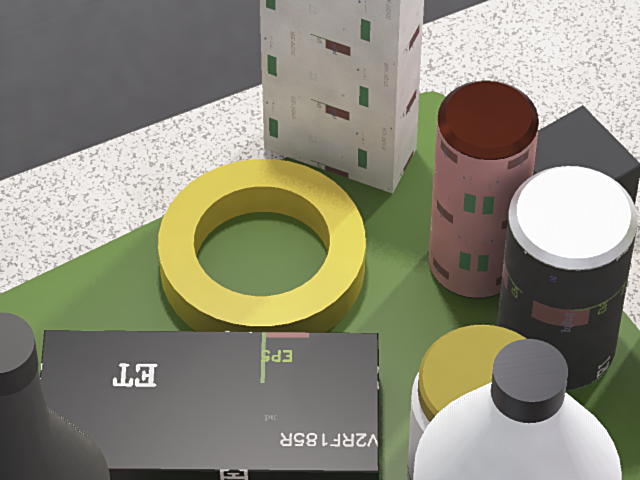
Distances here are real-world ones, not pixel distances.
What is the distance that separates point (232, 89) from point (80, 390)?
0.721 metres

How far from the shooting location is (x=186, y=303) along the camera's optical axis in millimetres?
1367

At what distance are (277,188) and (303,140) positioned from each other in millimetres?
39

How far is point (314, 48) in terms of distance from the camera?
136.5 cm

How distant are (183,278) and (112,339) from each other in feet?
0.205

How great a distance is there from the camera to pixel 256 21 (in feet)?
6.412

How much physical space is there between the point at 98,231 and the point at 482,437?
1.498 feet

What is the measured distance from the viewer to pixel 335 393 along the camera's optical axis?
1314 millimetres

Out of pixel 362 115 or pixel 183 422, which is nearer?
pixel 183 422

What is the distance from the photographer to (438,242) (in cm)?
137.0

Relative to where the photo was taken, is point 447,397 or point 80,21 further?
point 80,21

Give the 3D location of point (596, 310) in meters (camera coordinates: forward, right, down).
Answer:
(1.298, 0.144, 0.037)

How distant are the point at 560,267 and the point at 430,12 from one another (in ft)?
2.658

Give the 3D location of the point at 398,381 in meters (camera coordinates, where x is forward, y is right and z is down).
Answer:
(1.363, 0.043, 0.077)

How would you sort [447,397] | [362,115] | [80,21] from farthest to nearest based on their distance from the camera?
[80,21], [362,115], [447,397]

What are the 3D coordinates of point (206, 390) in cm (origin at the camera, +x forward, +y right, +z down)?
(131.5, -6.0, 7.9)

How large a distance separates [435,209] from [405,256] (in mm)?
66

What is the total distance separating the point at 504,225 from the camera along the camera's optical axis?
1.340 m

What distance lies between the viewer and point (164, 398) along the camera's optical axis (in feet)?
4.305

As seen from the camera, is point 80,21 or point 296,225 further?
point 80,21

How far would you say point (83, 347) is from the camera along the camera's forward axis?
1.331m

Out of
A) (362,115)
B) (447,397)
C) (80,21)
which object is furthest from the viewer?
(80,21)

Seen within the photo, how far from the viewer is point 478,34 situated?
1.511 m
